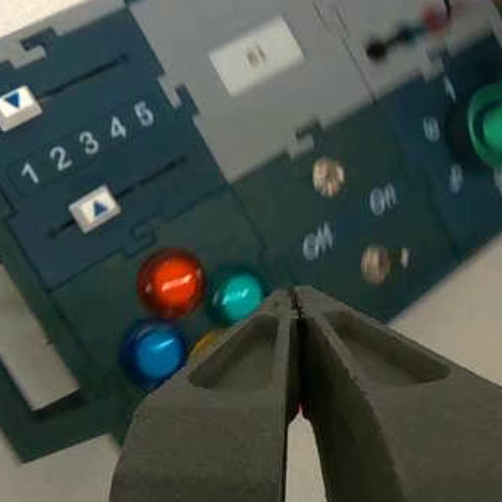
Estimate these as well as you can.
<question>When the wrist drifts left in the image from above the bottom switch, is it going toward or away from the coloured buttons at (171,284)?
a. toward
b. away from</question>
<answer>a</answer>
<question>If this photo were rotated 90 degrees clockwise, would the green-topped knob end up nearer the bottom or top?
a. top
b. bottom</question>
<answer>b</answer>
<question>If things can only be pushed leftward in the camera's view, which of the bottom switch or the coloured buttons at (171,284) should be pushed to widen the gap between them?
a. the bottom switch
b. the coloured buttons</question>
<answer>b</answer>
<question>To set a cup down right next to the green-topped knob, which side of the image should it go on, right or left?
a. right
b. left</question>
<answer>a</answer>
